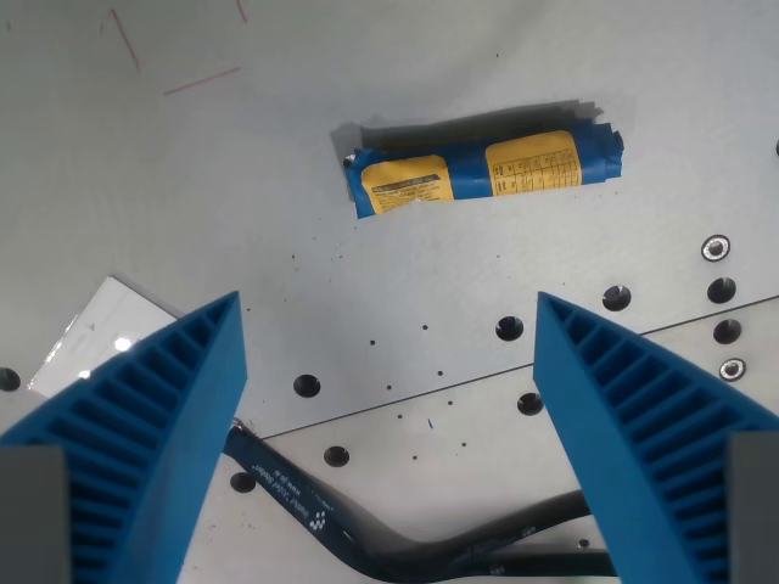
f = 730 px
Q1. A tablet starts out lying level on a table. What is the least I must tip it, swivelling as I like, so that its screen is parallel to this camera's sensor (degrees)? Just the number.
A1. 24

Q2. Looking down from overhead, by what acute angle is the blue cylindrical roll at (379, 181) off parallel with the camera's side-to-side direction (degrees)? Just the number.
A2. 10

